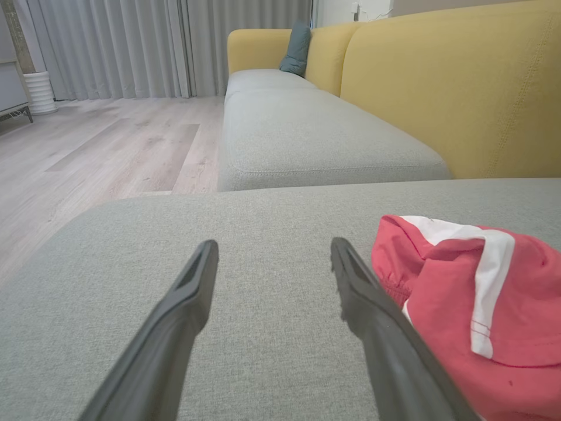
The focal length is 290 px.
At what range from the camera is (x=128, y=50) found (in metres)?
3.243

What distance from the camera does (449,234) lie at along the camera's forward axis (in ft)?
0.835

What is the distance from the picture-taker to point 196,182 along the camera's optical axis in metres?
1.389

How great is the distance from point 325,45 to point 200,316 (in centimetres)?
207.4

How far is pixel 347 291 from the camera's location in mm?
87

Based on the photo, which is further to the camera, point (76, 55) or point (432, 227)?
point (76, 55)

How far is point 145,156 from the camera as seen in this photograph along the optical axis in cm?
168.3

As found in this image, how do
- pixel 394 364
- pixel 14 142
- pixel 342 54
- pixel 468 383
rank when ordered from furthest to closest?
pixel 14 142 > pixel 342 54 > pixel 468 383 > pixel 394 364

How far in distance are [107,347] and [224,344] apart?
0.311 ft

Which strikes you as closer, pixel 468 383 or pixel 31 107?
pixel 468 383

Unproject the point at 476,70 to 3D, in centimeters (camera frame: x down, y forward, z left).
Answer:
(-33.0, 67.9, -46.1)

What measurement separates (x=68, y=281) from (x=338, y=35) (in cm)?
179.2

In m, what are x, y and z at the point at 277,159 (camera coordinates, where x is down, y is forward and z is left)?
(-0.116, 0.663, 0.007)

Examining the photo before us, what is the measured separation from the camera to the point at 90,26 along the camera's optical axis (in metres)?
3.081

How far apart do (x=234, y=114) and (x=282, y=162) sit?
0.520 metres

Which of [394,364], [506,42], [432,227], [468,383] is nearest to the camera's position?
[394,364]

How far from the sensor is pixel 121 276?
28.8cm

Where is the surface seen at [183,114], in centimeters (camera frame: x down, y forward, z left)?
(-90.4, 268.6, 91.0)

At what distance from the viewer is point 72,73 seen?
3270 millimetres

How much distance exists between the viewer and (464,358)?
0.558 ft

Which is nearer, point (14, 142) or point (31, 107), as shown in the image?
point (14, 142)

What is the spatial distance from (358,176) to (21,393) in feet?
2.094

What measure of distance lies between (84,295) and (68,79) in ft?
13.625
